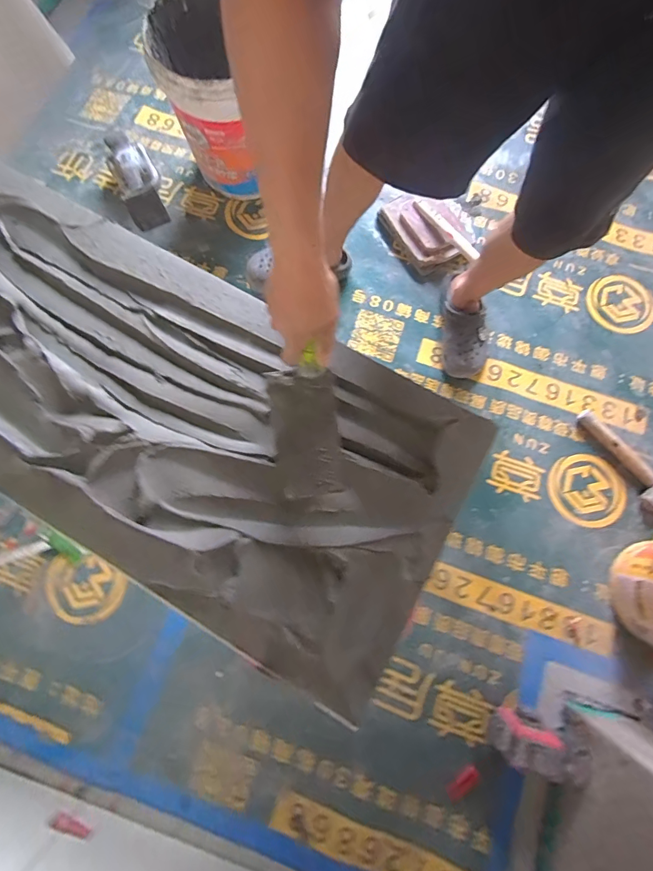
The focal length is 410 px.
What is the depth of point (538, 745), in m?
0.733
